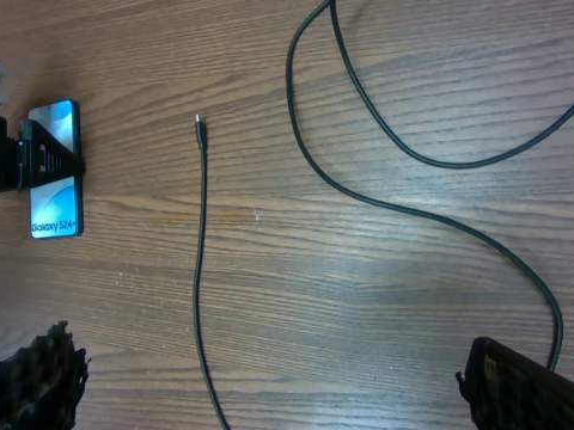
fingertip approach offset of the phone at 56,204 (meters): 0.330
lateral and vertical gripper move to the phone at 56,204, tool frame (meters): left 0.256 / down 0.103
